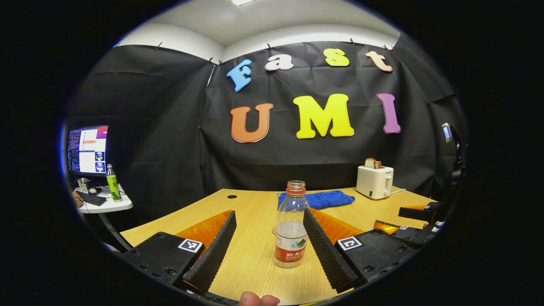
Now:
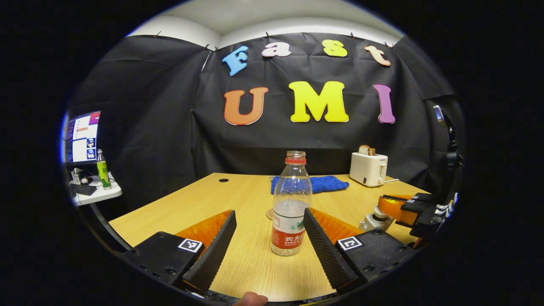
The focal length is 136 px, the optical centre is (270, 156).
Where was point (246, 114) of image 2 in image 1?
[253, 131]
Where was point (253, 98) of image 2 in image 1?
[259, 115]
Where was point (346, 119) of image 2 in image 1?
[351, 132]
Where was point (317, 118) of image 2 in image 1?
[322, 133]
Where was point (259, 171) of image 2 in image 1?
[266, 187]
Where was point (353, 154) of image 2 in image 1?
[359, 168]
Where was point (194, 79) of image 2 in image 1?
[200, 94]
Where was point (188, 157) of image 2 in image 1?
[197, 172]
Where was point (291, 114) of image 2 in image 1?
[297, 130]
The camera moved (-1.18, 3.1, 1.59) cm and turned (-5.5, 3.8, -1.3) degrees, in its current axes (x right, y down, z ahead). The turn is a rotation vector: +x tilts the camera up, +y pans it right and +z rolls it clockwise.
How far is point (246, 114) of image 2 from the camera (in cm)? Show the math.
Same point in image 1: (253, 131)
Lens distortion: too large to triangulate
Depth by eye ≈ 77.5 cm
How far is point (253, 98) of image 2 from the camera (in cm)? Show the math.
Same point in image 1: (259, 115)
Lens distortion: too large to triangulate
Depth by eye ≈ 76.3 cm
